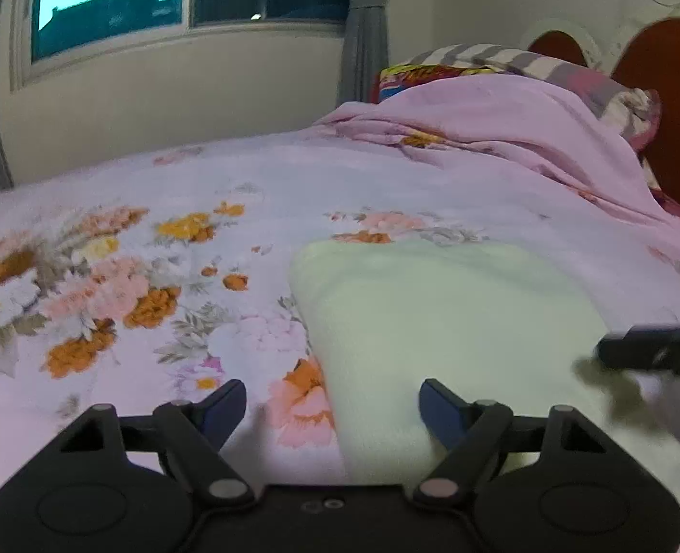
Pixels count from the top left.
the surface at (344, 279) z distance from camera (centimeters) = 21
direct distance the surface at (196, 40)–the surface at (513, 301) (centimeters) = 158
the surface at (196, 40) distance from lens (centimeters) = 118
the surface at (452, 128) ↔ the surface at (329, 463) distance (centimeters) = 62
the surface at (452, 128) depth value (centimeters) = 60
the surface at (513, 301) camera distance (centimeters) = 20
